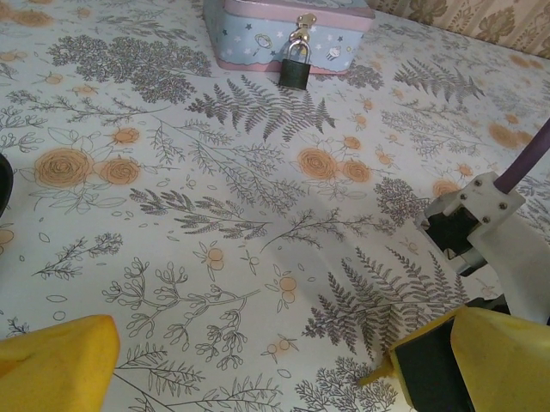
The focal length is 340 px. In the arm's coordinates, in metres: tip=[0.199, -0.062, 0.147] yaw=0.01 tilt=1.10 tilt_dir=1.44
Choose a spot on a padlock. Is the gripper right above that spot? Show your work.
Padlock: at (296, 69)
Going straight down, the gripper lands at: (223, 392)
Error right in the image ≈ 0.047 m
Error up in the image ≈ 0.312 m
Image right, in the arm's axes = (cos(yaw), sin(yaw)) = (cos(0.01), sin(0.01)) = (1.000, 0.010)
Image up, in the arm's axes = (-sin(yaw), cos(yaw)) = (-0.010, 1.000)
Move = error right × image right + error up × image up = 0.047 × (1.000, 0.010) + 0.312 × (-0.010, 1.000) = (0.044, 0.312) m
New position = tip + move = (0.199, -0.062) + (0.044, 0.312) = (0.243, 0.250) m
Length of the move = √(0.044² + 0.312²) = 0.315 m
Lined up (within 0.02 m)? 0.315 ≥ 0.02, so no
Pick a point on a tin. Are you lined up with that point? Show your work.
Tin: at (259, 35)
Going straight down, the gripper lands at: (223, 392)
Error right in the image ≈ -0.001 m
Error up in the image ≈ 0.323 m
Image right, in the arm's axes = (cos(yaw), sin(yaw)) = (cos(0.01), sin(0.01)) = (1.000, 0.010)
Image up, in the arm's axes = (-sin(yaw), cos(yaw)) = (-0.010, 1.000)
Move = error right × image right + error up × image up = -0.001 × (1.000, 0.010) + 0.323 × (-0.010, 1.000) = (-0.004, 0.323) m
New position = tip + move = (0.199, -0.062) + (-0.004, 0.323) = (0.195, 0.261) m
Length of the move = √((-0.004)² + 0.323²) = 0.323 m
Lined up (within 0.02 m)? 0.323 ≥ 0.02, so no
